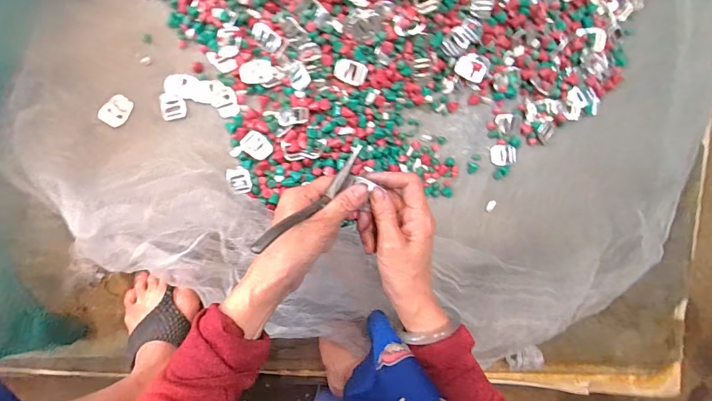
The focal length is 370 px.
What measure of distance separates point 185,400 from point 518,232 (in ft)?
1.51

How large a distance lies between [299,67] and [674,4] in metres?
0.57

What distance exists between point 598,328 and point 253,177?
60.0 cm

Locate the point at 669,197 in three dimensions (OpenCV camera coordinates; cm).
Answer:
(45.8, -0.4, 54.4)

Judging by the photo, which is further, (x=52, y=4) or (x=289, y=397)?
(x=289, y=397)

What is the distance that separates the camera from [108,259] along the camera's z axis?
42.5 cm

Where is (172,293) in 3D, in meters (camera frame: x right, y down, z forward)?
(-0.241, 0.122, 0.490)

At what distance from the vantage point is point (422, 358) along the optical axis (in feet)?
1.08

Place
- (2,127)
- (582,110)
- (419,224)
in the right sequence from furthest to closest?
(582,110)
(2,127)
(419,224)

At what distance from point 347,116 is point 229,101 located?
162mm

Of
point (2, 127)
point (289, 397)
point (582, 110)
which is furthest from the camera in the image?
point (289, 397)

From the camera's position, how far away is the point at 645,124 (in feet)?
1.79

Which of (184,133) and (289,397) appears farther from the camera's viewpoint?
(289,397)

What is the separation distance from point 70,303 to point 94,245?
15.9 centimetres

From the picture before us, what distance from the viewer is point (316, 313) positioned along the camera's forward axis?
40.4 cm

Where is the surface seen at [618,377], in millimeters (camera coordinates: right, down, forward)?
(433, 292, 616)

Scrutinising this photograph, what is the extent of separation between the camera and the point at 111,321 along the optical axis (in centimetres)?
52.2

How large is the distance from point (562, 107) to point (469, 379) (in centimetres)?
41.2

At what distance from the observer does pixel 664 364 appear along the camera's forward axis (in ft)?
1.98

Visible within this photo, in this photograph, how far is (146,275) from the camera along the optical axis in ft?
1.63

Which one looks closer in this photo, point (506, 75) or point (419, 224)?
point (419, 224)

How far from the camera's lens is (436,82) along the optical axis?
531mm

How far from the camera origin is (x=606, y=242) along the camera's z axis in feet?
1.72
